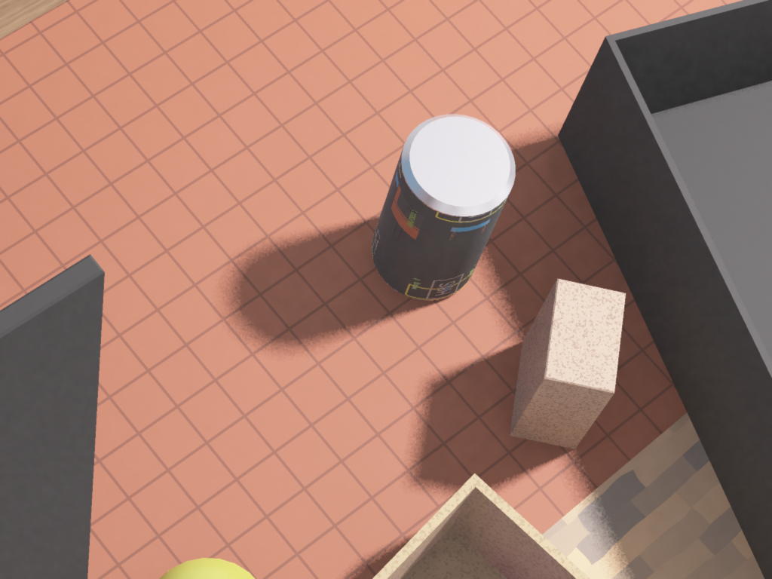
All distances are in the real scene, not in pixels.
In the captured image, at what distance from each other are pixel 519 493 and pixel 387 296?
14.6cm

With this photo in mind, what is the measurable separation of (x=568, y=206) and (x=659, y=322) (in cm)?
10.1

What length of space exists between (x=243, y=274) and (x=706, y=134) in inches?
12.75

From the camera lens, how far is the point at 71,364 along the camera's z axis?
0.671m

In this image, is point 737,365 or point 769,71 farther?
point 769,71

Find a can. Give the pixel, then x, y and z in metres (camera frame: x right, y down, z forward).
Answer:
(442, 206), at (0.031, -0.047, 1.070)

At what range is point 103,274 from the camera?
24.48 inches

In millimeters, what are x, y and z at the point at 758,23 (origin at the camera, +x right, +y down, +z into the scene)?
(231, -165, 1191)

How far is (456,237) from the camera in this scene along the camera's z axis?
109.7cm

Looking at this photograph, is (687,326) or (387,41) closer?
(687,326)

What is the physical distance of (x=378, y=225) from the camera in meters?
1.161

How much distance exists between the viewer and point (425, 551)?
1.095 m

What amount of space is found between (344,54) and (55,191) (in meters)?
0.212

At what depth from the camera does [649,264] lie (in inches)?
45.87

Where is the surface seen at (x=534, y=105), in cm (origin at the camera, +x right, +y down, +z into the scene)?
(9.7, -12.0, 125.1)

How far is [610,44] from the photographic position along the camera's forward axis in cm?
113.3

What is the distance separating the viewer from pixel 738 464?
1126 mm

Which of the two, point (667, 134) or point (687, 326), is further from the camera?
point (667, 134)
